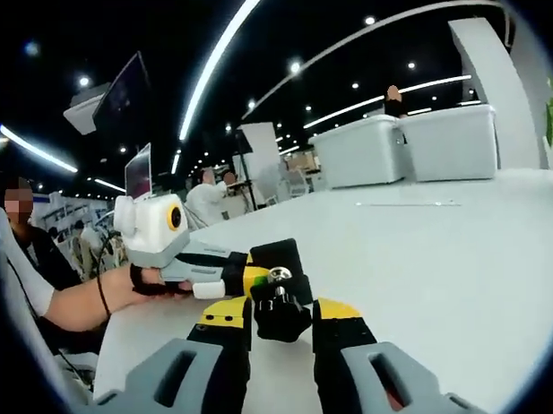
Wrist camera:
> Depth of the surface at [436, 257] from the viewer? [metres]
Its depth is about 0.152 m.
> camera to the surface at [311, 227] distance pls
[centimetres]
Around 40.0 cm.
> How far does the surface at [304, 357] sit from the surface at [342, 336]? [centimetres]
Close to 6.6 cm.
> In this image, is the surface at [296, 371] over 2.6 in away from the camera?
Yes
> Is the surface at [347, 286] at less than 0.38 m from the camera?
Yes
